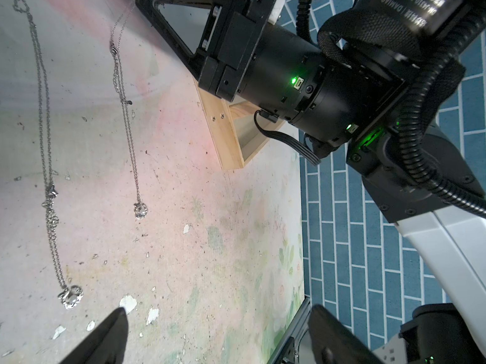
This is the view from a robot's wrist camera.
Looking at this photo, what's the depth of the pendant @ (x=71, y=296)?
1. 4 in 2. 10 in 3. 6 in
3
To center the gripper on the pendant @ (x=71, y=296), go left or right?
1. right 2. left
2
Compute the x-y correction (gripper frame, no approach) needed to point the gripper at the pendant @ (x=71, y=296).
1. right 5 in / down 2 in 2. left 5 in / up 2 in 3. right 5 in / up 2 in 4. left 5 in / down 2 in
4
